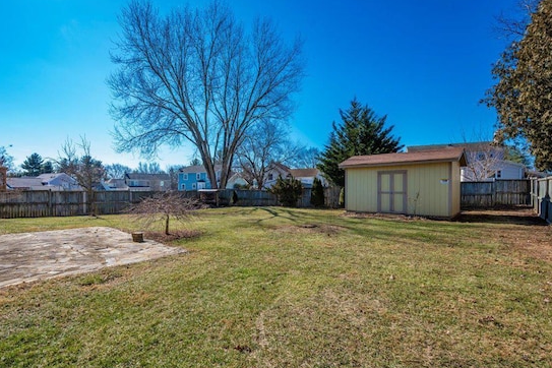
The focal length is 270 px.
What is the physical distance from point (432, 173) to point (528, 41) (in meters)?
4.62

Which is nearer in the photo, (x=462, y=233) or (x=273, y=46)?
(x=462, y=233)

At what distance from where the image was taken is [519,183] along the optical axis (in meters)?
14.7

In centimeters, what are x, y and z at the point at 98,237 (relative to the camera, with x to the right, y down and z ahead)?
(-444, 133, 633)

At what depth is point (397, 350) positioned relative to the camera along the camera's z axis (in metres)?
2.11

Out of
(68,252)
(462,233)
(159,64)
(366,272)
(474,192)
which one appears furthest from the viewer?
(159,64)

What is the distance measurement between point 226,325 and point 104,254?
360 cm

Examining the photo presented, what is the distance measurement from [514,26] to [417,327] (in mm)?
11710

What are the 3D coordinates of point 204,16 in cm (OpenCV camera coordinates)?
(-480, -1108, 1780)

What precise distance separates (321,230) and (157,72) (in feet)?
54.3

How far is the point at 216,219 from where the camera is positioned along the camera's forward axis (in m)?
10.5

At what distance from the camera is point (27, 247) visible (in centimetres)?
505

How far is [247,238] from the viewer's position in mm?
6498

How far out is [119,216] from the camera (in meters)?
12.2

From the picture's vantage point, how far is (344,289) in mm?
3356

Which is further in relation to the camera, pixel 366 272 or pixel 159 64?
pixel 159 64

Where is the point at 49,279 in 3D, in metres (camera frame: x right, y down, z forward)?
(-3.09, 1.29, 3.40)

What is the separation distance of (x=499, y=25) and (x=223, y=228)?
11475 millimetres

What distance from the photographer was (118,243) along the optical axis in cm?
569

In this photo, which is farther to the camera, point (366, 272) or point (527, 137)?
point (527, 137)

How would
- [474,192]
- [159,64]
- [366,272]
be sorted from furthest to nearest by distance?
[159,64] → [474,192] → [366,272]

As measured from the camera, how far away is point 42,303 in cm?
268

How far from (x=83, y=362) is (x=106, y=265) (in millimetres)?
2639
